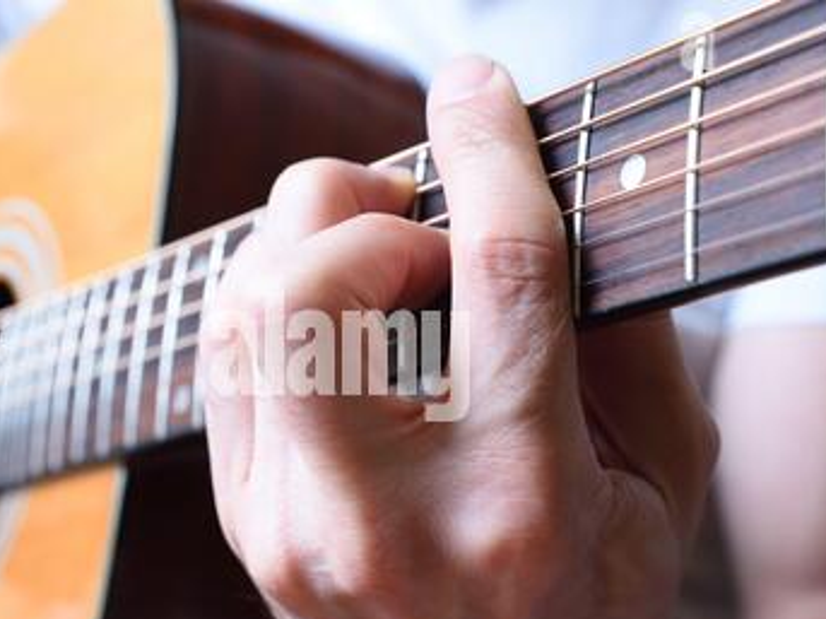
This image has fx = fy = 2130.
Distance of the fret wire at 694,160 from the lens?
Options: 24.4 inches | 15.8 inches
=> 15.8 inches
Distance of the spot at pixel 518,384 from the lens?
Options: 16.7 inches | 33.9 inches
=> 16.7 inches
Distance of the spot at pixel 249,25 from the lens?
Options: 51.3 inches | 10.7 inches | 23.4 inches
=> 23.4 inches
Distance of the spot at pixel 798,174 from the lens?
Options: 8.9 inches | 25.4 inches | 15.1 inches | 5.3 inches
=> 15.1 inches
Distance of the spot at pixel 10,66 from the lens?
Options: 52.8 inches | 27.2 inches | 102.5 inches
=> 27.2 inches
Could you tell me how far apart the spot at pixel 798,174 and the fret wire at 694,160 really are?
Options: 0.5 inches | 1.0 inches | 0.3 inches
=> 1.0 inches
